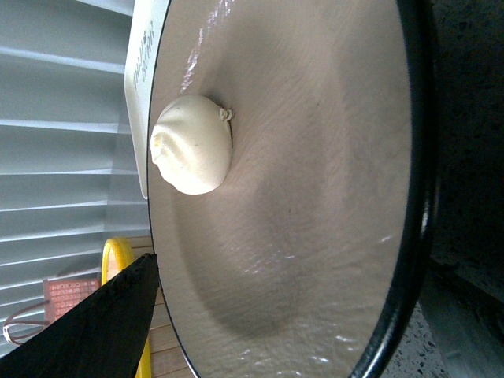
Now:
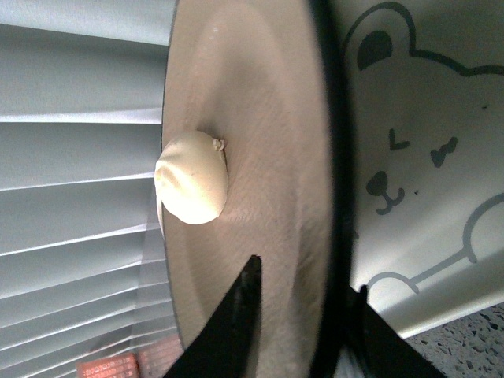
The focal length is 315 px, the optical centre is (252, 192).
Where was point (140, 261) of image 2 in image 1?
[110, 169]
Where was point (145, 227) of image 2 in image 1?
[116, 128]
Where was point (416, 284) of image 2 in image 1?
out of view
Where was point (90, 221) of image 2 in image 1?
[68, 109]
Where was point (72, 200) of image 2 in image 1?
[54, 87]
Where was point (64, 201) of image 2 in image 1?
[46, 86]
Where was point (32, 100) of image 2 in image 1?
out of view
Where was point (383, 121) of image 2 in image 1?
out of view
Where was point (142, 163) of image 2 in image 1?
[116, 54]
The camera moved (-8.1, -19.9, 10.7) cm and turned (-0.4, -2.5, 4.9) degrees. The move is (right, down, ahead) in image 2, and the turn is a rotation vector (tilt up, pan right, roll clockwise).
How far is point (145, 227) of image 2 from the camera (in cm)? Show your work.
Match in image 1: (116, 128)
Lens distortion: small
With the camera's turn undone = (116, 128) rotated by (0.4, 2.5, -4.9) degrees = (127, 138)
Parallax in y = 138 - 227 = -89 px
Pixels from centre = 138 - 192 = -54 px
Depth = (focal length × move down - pixels from centre × move ahead) / parallax = (315 × (-19.9) - (-54) × 10.7) / (-89) = (-6268.5 - (-577.8)) / (-89) = -5690.7 / (-89) = 63.9 cm
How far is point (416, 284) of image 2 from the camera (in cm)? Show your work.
Match in image 1: out of view, so can't triangulate
Estimated depth ≈ 11.3 cm
